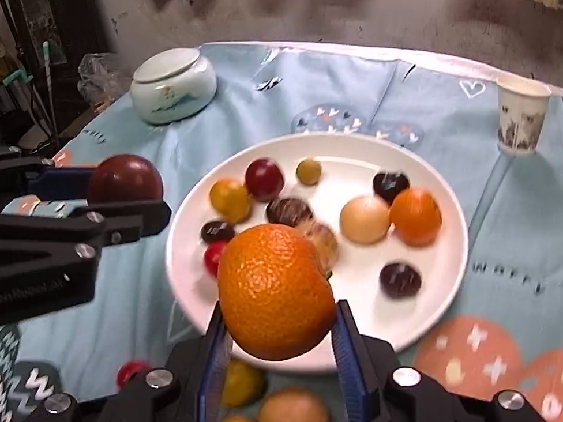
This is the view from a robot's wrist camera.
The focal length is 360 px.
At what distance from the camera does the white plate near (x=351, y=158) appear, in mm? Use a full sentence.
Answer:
Looking through the camera, the white plate near (x=351, y=158) is about 362 millimetres away.
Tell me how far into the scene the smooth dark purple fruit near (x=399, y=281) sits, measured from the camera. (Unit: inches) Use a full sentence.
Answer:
The estimated depth of the smooth dark purple fruit near (x=399, y=281) from the camera is 9.8 inches.
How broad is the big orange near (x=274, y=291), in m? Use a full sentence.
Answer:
A gripper closing on the big orange near (x=274, y=291) needs an opening of about 0.033 metres.
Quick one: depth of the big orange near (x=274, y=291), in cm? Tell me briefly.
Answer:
The depth of the big orange near (x=274, y=291) is 10.0 centimetres.
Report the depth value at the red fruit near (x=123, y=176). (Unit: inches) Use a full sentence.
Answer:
In this image, the depth of the red fruit near (x=123, y=176) is roughly 6.1 inches.
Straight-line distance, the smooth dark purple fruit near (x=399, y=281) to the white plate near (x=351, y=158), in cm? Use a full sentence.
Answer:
The vector from the smooth dark purple fruit near (x=399, y=281) to the white plate near (x=351, y=158) has a length of 15.8 centimetres.
